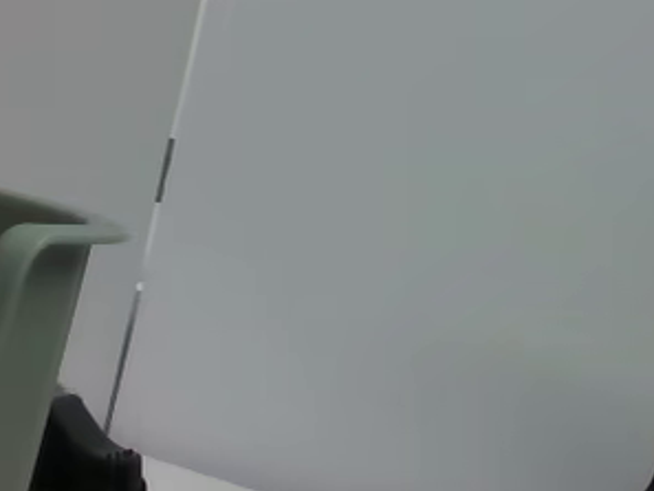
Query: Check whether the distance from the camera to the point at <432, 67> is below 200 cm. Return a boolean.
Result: True
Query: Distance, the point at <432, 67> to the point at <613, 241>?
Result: Looks like 15.7 cm.
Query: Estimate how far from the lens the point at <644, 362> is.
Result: 79.9 cm, roughly.
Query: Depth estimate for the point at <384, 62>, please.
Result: Estimated at 85.0 cm.
